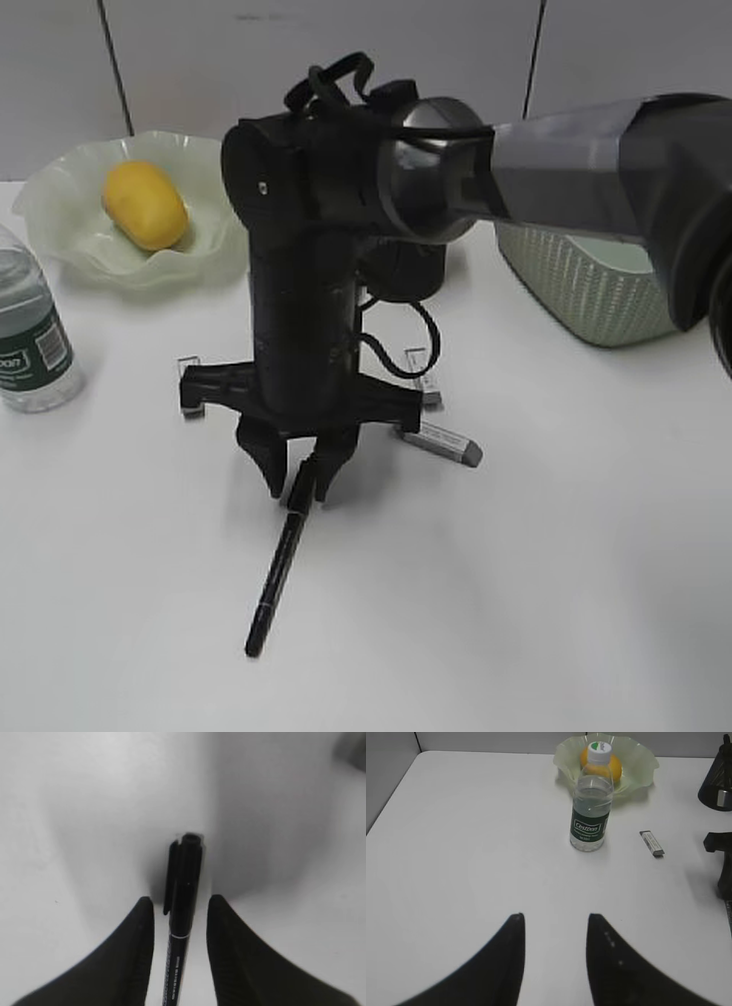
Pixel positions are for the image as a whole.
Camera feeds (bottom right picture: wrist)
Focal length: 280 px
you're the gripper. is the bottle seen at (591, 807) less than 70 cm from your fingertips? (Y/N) Y
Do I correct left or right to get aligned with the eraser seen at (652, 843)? Confirmed: right.
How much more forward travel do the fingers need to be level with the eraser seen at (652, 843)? 36.0 cm in the pointing direction.
